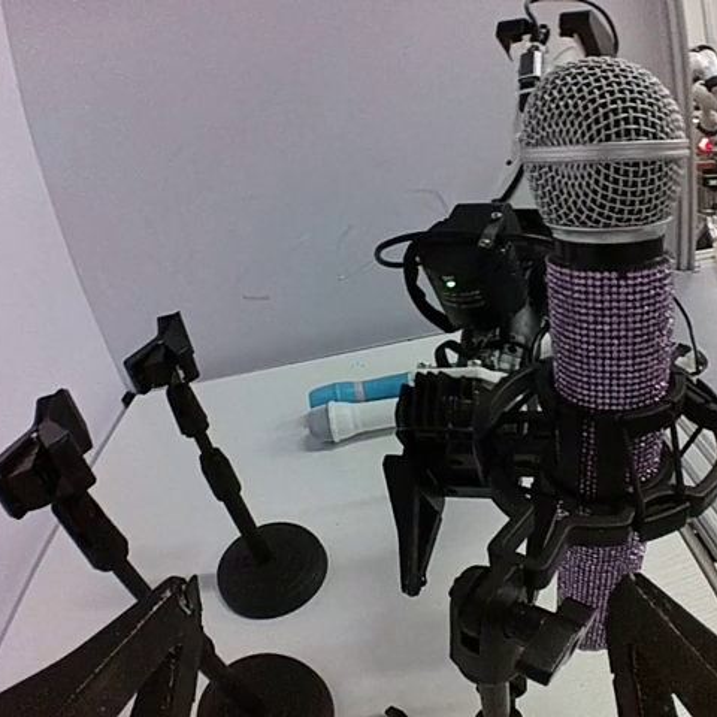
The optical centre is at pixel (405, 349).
What would the camera-frame (x right, y down, z forward) coordinates of the microphone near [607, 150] be, in cm, if you shifted the origin to the gripper's fingertips?

(5.6, -10.8, 3.3)

